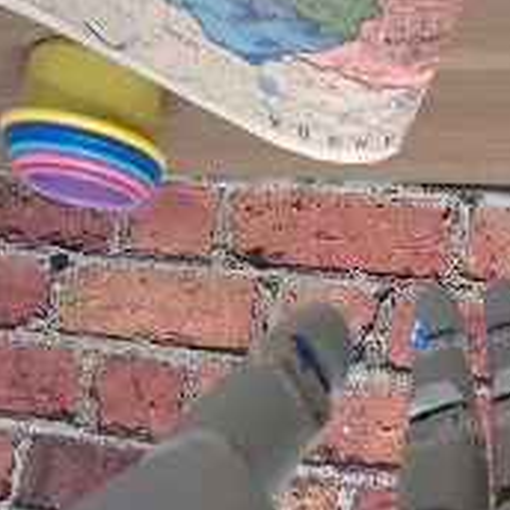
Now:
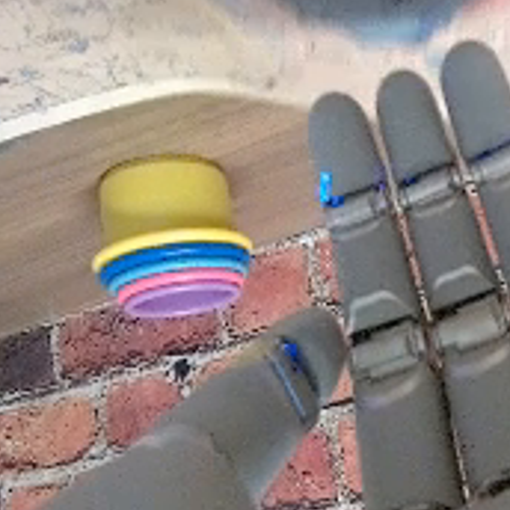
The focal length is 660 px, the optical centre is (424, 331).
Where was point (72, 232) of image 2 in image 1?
out of view
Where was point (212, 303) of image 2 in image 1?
[110, 204]
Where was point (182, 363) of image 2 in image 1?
[62, 257]
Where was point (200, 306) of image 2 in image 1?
[96, 202]
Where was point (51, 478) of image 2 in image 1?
out of view
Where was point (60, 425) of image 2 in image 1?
out of view
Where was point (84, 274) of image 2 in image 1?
out of view
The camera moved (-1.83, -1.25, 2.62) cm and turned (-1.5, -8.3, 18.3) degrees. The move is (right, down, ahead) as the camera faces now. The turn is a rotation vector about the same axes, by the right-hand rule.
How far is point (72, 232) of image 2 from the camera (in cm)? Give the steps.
Match in image 1: out of view, so can't triangulate
Depth: about 42.9 cm
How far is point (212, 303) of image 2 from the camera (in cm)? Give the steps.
Match in image 1: (110, 204)
Lens distortion: small, but non-square pixels can throw off triangulation
Depth: about 38.3 cm
